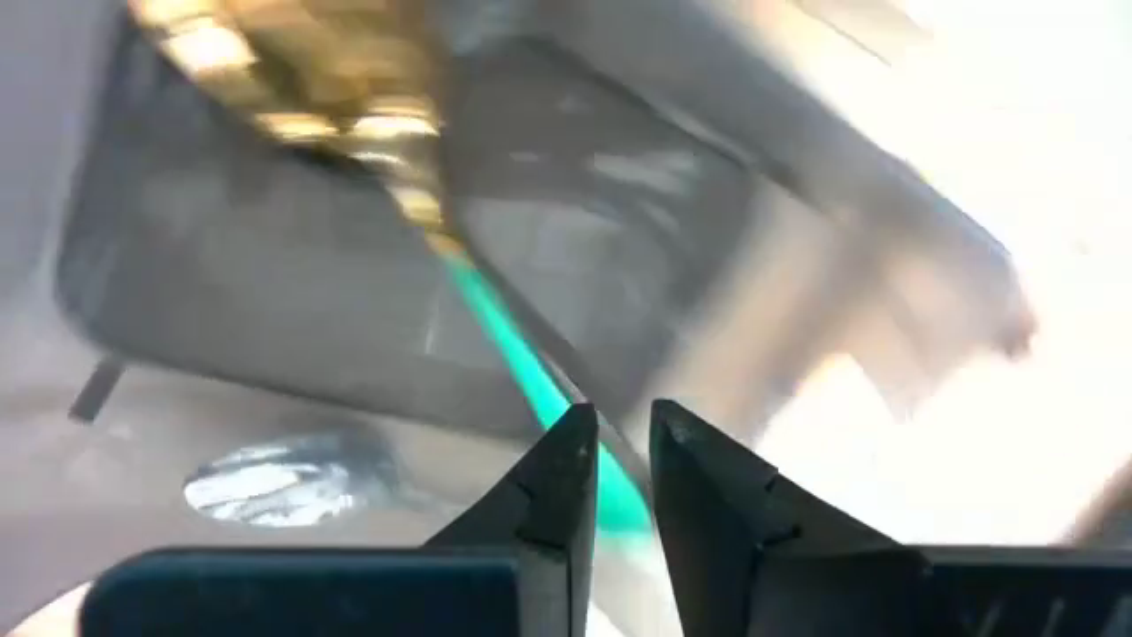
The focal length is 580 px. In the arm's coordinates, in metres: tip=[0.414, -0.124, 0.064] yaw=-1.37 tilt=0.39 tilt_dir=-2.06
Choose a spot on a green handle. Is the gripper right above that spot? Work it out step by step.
Green handle: at (504, 345)
Spot straight below the gripper: (530, 254)
Gap right in the image ≈ -0.010 m
Gap up in the image ≈ -0.031 m
Image right, in the arm's axes = (cos(yaw), sin(yaw)) = (cos(-1.37), sin(-1.37)) = (0.199, -0.980)
Image up, in the arm's axes = (-sin(yaw), cos(yaw)) = (0.980, 0.199)
Move = gap right × image right + gap up × image up = -0.010 × (0.199, -0.980) + (-0.031) × (0.980, 0.199) = (-0.032, 0.004) m
Target = tip + move = (0.414, -0.124) + (-0.032, 0.004) = (0.382, -0.120) m
Length of the move = √((-0.032)² + 0.004²) = 0.032 m
Lined up (within 0.02 m)? 0.032 ≥ 0.02, so no
